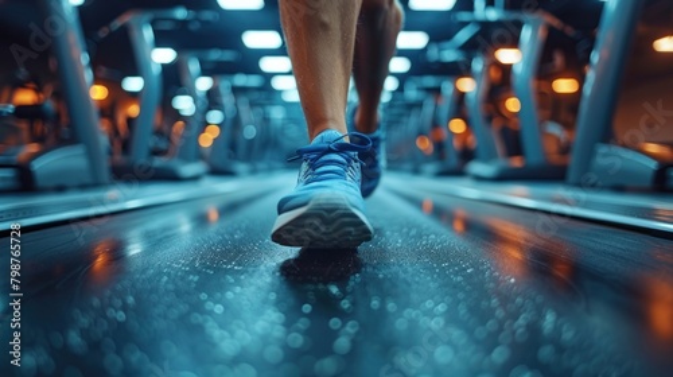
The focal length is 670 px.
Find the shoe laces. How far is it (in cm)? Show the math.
Pixel: (334, 148)
Edges: (288, 160), (370, 144)
Size in the image = √((370 − 288)² + (160 − 144)²) = 84 px
Real size ≈ 10.5 cm
Depth = focal length × real size ÷ size in the image = 670 × 10.5 ÷ 84 = 83.8 cm
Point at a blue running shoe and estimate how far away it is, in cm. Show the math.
Pixel: (326, 197)
Edges: (311, 247), (343, 135)
Size in the image = √((343 − 311)² + (247 − 135)²) = 116 px
Real size ≈ 13.1 cm
Depth = focal length × real size ÷ size in the image = 670 × 13.1 ÷ 116 = 75.7 cm
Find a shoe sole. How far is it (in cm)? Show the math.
Pixel: (323, 225)
Edges: (273, 228), (369, 224)
Size in the image = √((369 − 273)² + (228 − 224)²) = 96 px
Real size ≈ 10.6 cm
Depth = focal length × real size ÷ size in the image = 670 × 10.6 ÷ 96 = 74.0 cm
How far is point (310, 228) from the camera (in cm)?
74.4
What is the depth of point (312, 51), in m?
0.89
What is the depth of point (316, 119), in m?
0.91
